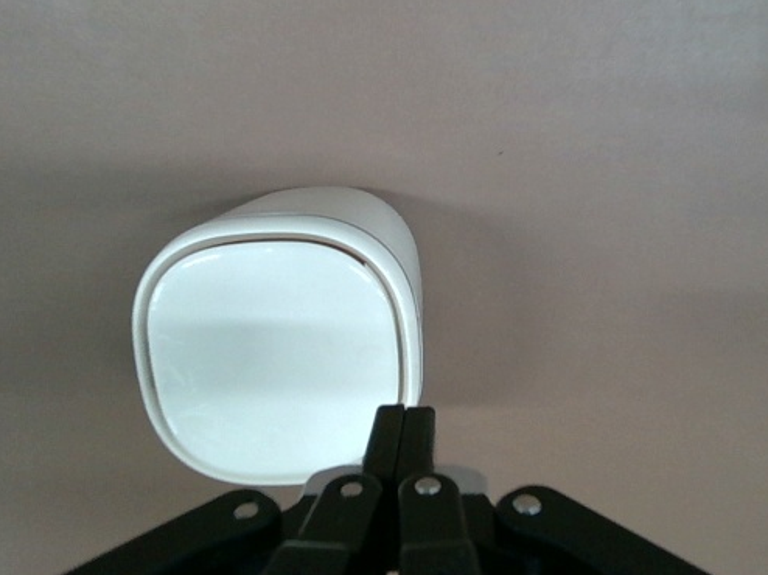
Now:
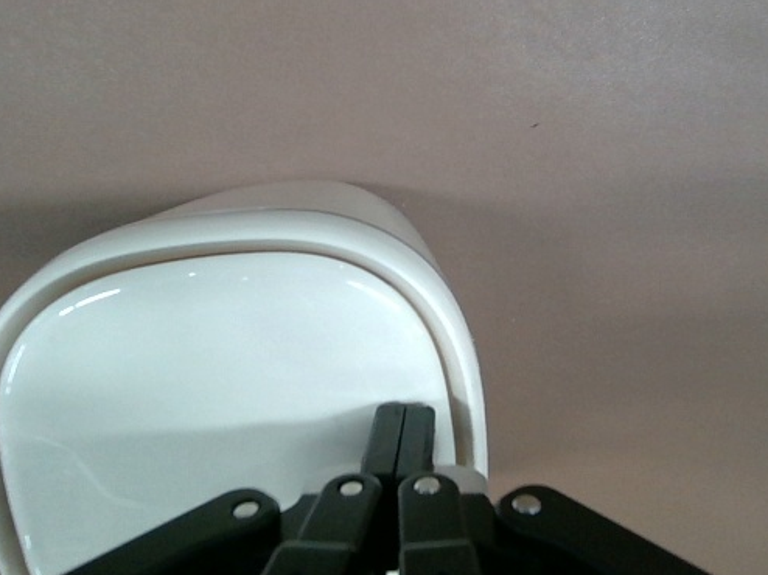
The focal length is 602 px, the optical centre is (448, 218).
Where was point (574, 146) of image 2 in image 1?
[531, 167]
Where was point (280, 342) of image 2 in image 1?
[295, 292]
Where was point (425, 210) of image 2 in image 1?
[418, 209]
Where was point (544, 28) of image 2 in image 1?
[511, 79]
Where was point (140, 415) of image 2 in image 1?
[217, 328]
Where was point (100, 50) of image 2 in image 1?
[195, 88]
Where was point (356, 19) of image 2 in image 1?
[372, 70]
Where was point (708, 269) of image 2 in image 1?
[636, 265]
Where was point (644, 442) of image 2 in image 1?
[582, 394]
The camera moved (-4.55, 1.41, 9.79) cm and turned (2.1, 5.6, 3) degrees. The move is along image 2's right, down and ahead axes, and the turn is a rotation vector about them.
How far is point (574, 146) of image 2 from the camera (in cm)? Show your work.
In image 1: (531, 167)
Lens distortion: small
Corrected for the turn = (531, 167) rotated by (-2.1, -5.6, -3) degrees = (469, 187)
Shift in x = 469 - 574 = -105 px
Pixels from centre = 469 - 448 = 21 px
Depth = (focal length * move right - pixels from centre * move ahead) / shift = (602 * (-4.55) - 21 * 9.79) / (-105) = (-2739.1 - 205.59) / (-105) = -2944.69 / (-105) = 28.0 cm
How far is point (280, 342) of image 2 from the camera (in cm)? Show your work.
In image 1: (295, 292)
Lens distortion: small
Corrected for the turn = (295, 292) rotated by (-2.1, -5.6, -3) degrees = (234, 327)
Shift in x = 234 - 280 = -46 px
Pixels from centre = 234 - 448 = -214 px
Depth = (focal length * move right - pixels from centre * move ahead) / shift = (602 * (-4.55) - (-214) * 9.79) / (-46) = (-2739.1 - (-2095.06)) / (-46) = -644.04 / (-46) = 14.0 cm
